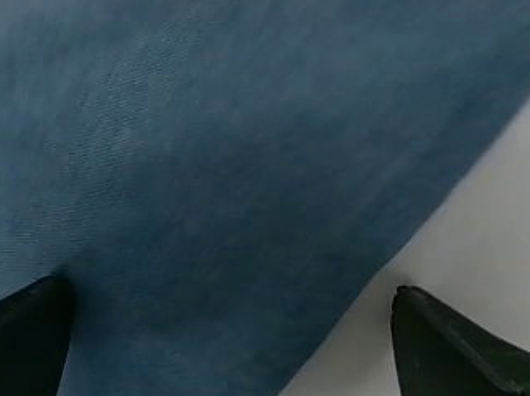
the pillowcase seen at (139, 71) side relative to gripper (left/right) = left
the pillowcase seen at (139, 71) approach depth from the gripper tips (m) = 0.033
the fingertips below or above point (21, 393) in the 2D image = above
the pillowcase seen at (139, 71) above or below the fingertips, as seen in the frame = above
